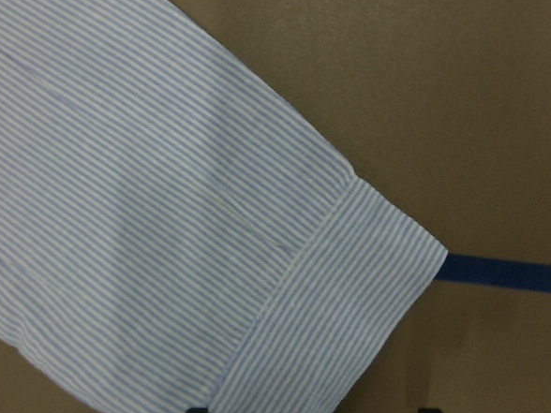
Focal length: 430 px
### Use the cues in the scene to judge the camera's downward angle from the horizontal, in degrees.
Roughly 86 deg

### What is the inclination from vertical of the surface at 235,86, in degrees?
Roughly 89 deg

